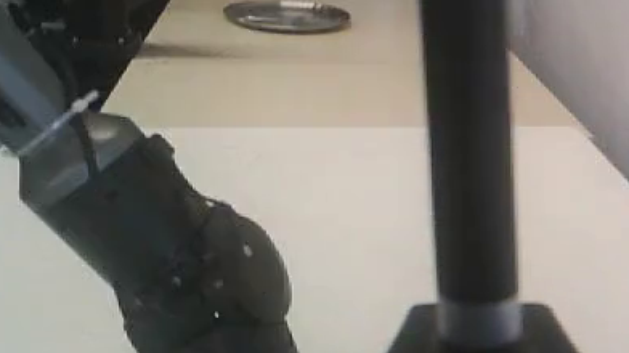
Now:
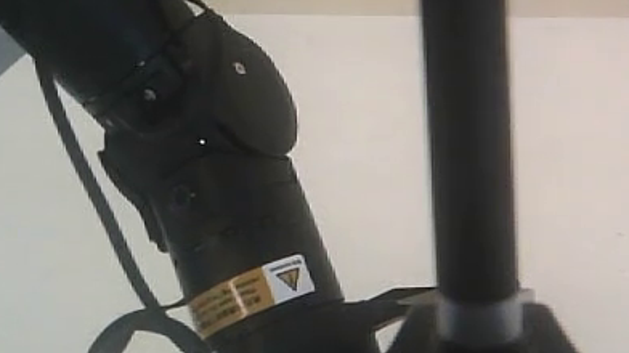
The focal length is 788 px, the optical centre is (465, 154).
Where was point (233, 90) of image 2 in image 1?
[243, 271]
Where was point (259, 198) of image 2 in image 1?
out of view
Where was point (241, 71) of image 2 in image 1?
[249, 253]
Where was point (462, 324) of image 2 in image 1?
on the gripper
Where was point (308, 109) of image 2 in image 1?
hidden
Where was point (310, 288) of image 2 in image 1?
out of view
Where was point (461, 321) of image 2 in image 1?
on the gripper
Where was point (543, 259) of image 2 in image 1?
out of view
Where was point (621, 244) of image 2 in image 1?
out of view
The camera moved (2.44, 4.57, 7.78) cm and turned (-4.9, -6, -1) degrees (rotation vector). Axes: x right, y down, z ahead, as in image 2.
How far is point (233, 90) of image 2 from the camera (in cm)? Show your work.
In image 1: (243, 271)
Lens distortion: small
Corrected for the turn = (243, 271) rotated by (4.9, 6, 1) degrees = (330, 198)
Shift in y = 198 − 90 = 108 px
Pixels from centre = 198 − 154 = 44 px
Depth = (focal length × move down − pixels from centre × move ahead) / shift = (788 × 4.57 − 44 × 7.78) / 108 = (3601.16 − 342.32) / 108 = 3258.84 / 108 = 30.2 cm
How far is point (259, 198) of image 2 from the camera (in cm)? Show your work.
In image 1: out of view, so can't triangulate
Estimated depth ≈ 30.5 cm
